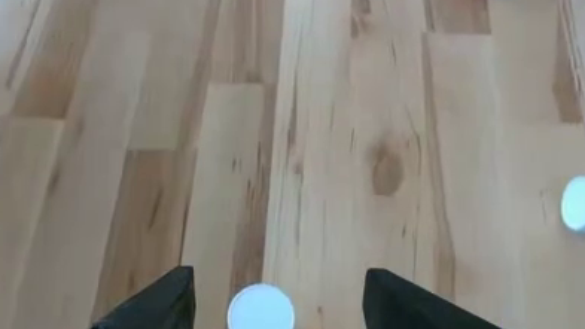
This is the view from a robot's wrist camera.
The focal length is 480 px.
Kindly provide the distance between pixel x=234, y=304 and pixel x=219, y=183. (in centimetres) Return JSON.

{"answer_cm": 10.3}

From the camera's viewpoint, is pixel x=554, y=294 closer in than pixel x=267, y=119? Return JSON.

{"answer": true}

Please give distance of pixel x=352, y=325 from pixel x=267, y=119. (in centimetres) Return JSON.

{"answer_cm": 12.8}

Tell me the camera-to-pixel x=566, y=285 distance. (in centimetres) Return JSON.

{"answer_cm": 25.0}

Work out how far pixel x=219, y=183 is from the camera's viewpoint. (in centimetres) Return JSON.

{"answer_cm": 27.3}

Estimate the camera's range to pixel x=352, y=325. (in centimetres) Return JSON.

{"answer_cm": 23.9}

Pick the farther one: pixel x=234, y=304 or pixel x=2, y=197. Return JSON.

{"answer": "pixel x=2, y=197"}

